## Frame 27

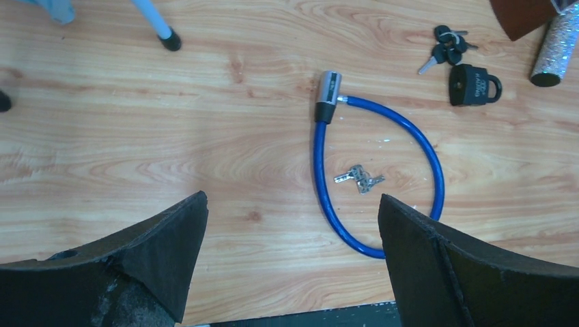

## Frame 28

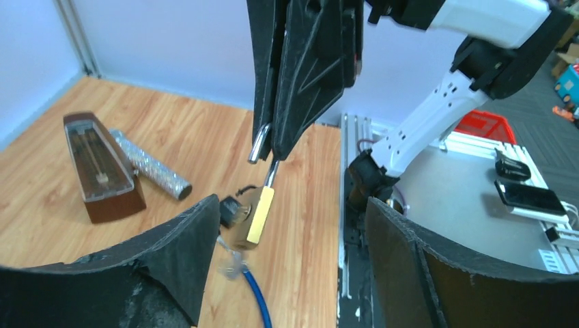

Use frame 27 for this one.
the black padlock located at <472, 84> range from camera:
40.1 centimeters.
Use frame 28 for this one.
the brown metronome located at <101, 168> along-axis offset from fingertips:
21.4 centimeters.
